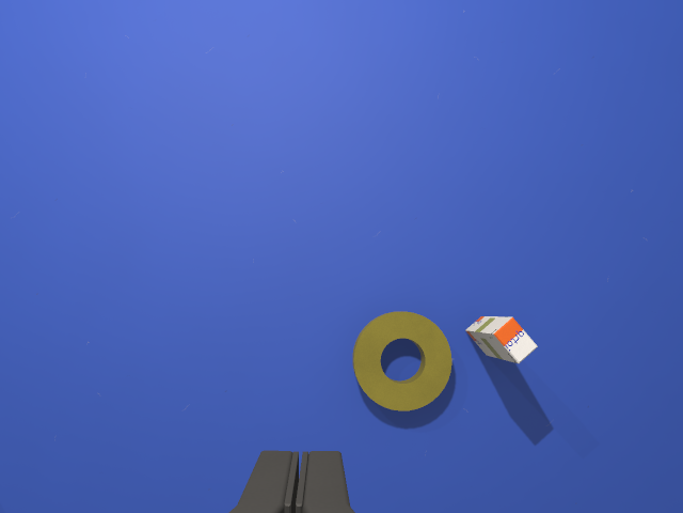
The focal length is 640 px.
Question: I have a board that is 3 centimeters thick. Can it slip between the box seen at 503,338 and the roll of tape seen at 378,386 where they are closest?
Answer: Nope

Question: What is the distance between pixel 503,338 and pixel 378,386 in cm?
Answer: 10 centimeters

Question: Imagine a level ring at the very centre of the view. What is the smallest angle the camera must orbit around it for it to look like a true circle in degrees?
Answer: 5°

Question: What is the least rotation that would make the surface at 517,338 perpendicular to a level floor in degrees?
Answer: 90°

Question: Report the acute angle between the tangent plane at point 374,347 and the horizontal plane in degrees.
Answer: 0°

